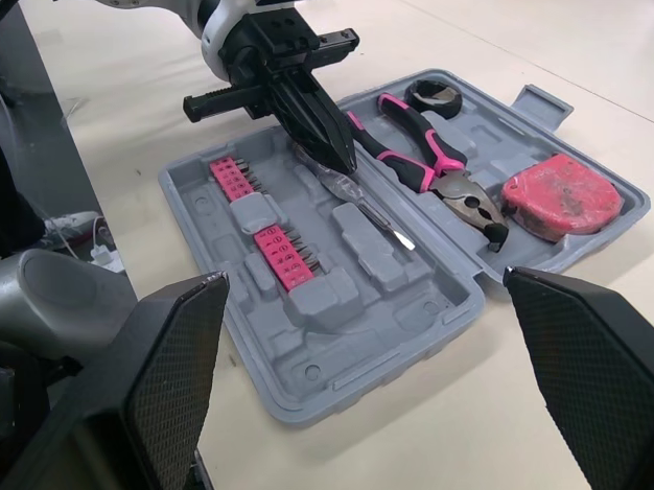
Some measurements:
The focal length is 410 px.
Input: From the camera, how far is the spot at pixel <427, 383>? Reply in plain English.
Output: In this image, the depth of the spot at pixel <427, 383> is roughly 0.197 meters.
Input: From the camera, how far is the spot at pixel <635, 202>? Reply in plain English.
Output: In this image, the depth of the spot at pixel <635, 202> is roughly 0.239 meters.
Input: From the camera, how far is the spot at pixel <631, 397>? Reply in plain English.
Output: In this image, the depth of the spot at pixel <631, 397> is roughly 0.061 meters.
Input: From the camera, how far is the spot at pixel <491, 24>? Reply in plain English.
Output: In this image, the depth of the spot at pixel <491, 24> is roughly 0.451 meters.
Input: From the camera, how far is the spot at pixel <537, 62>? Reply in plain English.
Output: In this image, the depth of the spot at pixel <537, 62> is roughly 0.392 meters.
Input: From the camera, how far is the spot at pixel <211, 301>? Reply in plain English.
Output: In this image, the depth of the spot at pixel <211, 301> is roughly 0.089 meters.
